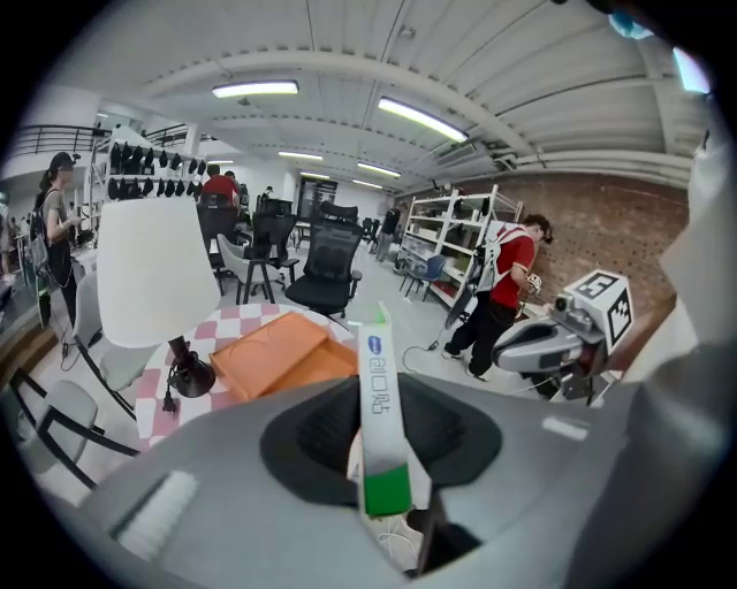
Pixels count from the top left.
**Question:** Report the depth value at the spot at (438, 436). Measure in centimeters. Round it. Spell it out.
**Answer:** Seven centimetres

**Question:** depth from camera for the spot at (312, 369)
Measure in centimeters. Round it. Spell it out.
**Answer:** Thirty-nine centimetres

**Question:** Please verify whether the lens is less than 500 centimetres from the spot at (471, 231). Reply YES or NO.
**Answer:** YES

